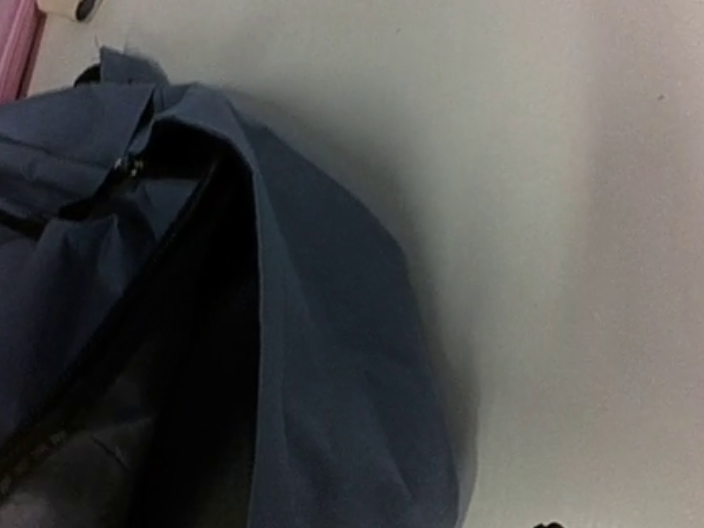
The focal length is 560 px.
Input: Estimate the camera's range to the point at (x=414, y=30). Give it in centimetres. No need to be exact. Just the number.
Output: 24
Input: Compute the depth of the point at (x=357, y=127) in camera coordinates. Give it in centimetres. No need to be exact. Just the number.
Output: 25
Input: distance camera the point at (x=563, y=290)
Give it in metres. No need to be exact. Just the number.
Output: 0.19
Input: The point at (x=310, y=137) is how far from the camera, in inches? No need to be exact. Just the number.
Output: 10
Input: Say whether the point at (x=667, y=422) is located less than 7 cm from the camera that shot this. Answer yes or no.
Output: no
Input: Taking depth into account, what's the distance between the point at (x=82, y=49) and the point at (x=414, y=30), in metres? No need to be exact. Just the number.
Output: 0.29
